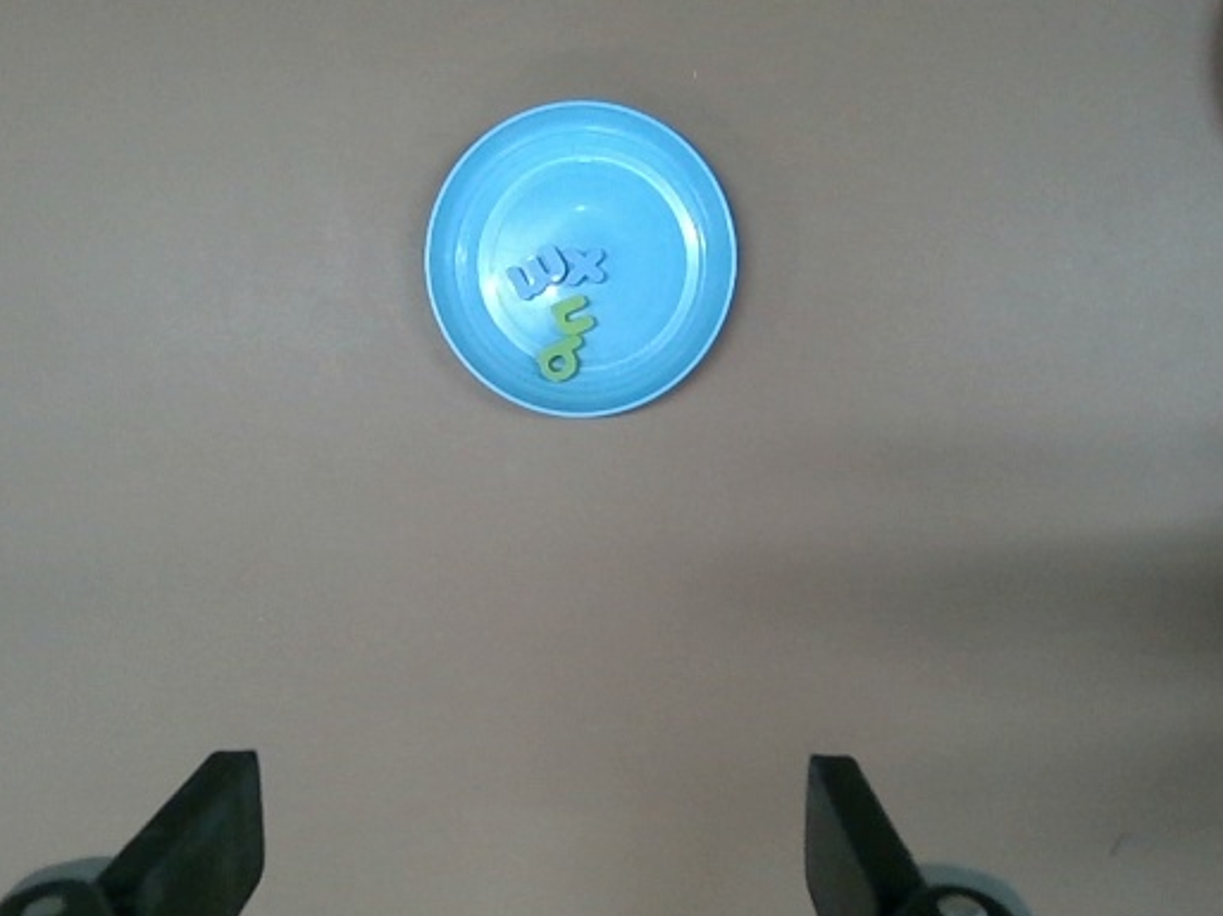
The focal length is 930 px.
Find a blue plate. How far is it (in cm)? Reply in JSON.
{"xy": [580, 246], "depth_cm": 60.5}
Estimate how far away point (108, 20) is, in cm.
60.8
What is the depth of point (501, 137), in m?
0.589
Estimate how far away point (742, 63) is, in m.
0.595
